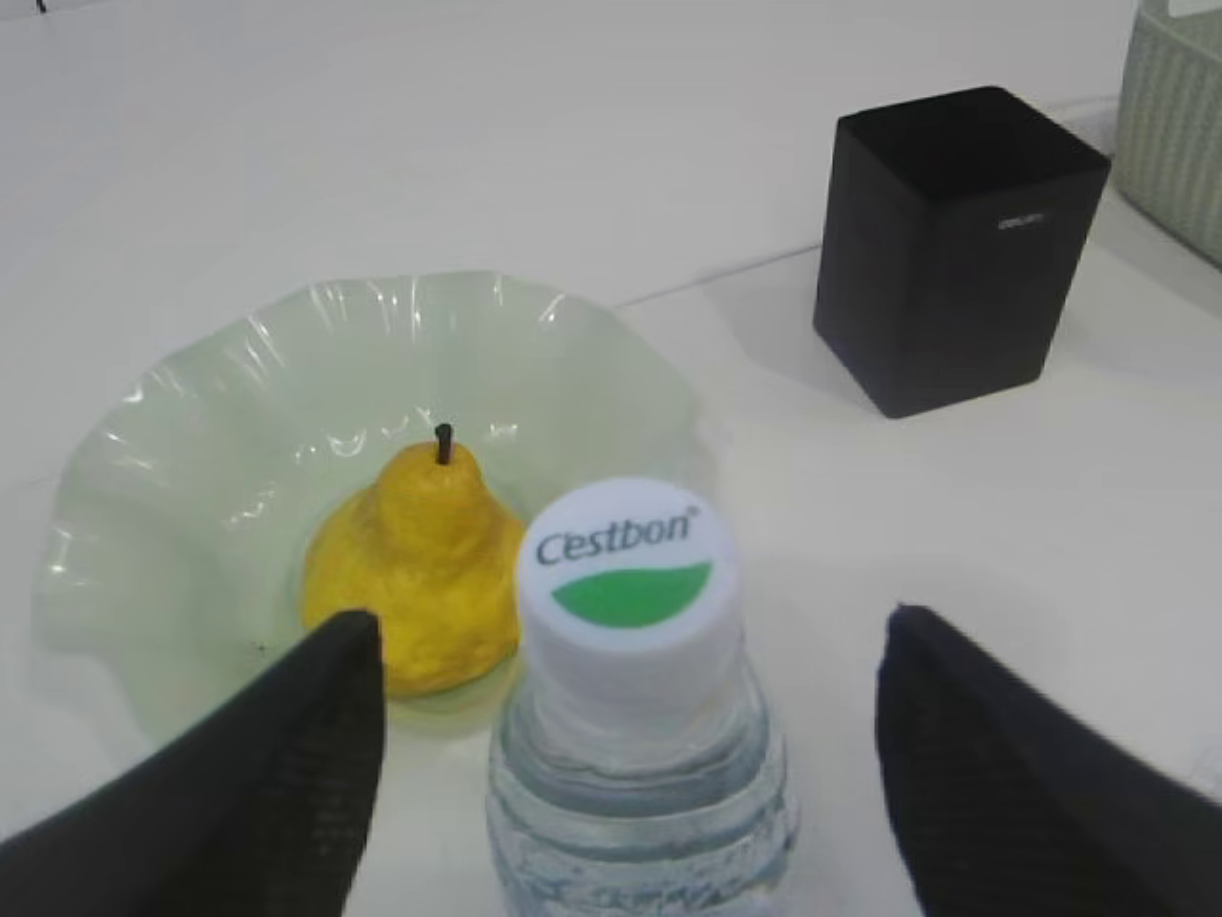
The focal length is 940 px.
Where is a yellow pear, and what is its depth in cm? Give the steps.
Position in the image: (417, 553)
Opposite edges: (354, 495), (488, 669)
Apparent span = √((488 − 354)² + (669 − 495)²) = 220 px
True span ≈ 6.8 cm
Distance = focal length × true span ÷ apparent span = 940 × 6.8 ÷ 220 = 29.1 cm
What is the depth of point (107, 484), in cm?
32.6
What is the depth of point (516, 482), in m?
0.376
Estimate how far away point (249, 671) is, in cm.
31.2
